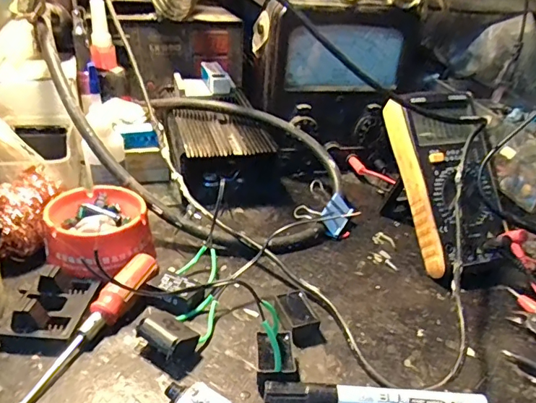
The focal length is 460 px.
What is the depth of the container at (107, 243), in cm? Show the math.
Edge pixels: (43, 231), (151, 231)
Physical size: about 9.0 cm
Size in the image = 151 - 43 = 108 px
Depth = focal length * physical size / size in the image = 460 * 9.0 / 108 = 38.3 cm
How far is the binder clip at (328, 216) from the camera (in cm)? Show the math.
Edge pixels: (297, 206), (348, 236)
Physical size: about 5.9 cm
Size in the image = sqrt((348 - 297)^2 + (236 - 206)^2) = 59 px
Depth = focal length * physical size / size in the image = 460 * 5.9 / 59 = 46.0 cm
